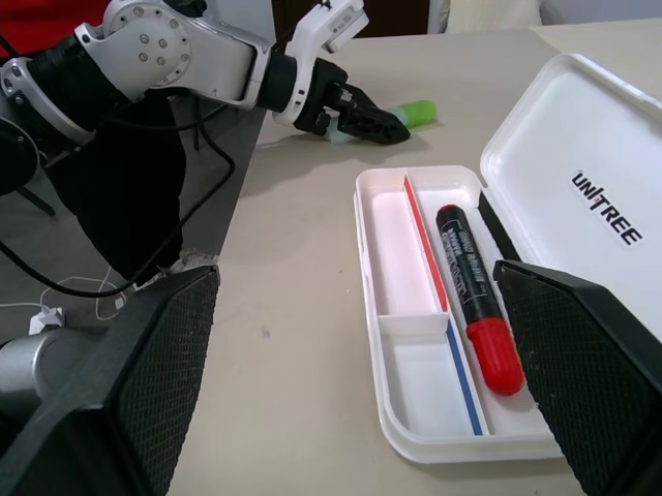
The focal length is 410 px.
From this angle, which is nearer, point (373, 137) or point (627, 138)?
point (627, 138)

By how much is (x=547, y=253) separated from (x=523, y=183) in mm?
55

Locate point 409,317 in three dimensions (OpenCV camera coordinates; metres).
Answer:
(0.041, 0.034, 0.199)

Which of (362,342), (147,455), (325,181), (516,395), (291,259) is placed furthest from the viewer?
(325,181)

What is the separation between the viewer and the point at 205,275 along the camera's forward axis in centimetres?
9.3

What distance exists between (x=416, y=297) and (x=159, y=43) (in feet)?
0.792

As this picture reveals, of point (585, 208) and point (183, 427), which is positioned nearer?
point (183, 427)

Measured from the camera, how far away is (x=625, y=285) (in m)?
0.173

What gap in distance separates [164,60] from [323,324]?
216 millimetres

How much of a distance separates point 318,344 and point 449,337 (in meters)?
0.067

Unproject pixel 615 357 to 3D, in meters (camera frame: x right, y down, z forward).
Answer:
(0.045, 0.017, 0.062)

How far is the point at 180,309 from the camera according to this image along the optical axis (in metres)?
0.077

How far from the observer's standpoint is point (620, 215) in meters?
0.184

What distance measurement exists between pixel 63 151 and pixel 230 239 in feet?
0.483

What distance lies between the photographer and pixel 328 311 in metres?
0.229

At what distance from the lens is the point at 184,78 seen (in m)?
0.300

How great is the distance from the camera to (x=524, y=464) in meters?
0.161

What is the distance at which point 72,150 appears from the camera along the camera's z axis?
12.06 inches

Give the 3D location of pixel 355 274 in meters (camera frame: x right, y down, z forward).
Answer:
(0.019, 0.016, 0.249)

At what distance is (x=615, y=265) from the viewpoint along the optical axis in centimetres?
17.9

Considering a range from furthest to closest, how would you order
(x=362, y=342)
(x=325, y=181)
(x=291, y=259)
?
(x=325, y=181), (x=291, y=259), (x=362, y=342)

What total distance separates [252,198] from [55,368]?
22.0cm

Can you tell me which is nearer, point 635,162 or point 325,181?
point 635,162
